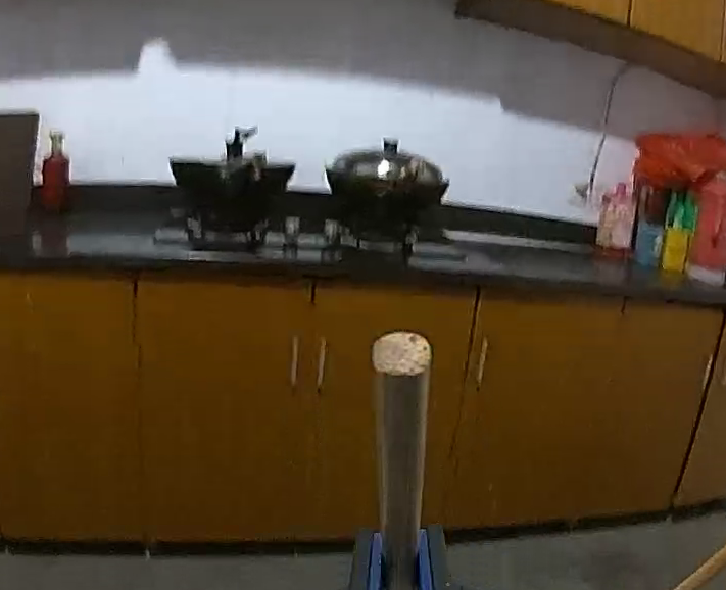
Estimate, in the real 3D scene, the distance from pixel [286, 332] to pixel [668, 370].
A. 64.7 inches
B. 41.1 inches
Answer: B
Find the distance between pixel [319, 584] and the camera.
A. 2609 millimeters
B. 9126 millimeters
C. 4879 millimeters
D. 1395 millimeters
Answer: D
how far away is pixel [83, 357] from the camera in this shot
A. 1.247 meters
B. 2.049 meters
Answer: A
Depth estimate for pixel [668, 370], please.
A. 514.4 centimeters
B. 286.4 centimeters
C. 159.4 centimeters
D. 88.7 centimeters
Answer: C
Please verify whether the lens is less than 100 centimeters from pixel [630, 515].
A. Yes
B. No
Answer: B
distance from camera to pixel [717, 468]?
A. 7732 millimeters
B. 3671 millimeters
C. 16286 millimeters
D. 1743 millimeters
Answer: D
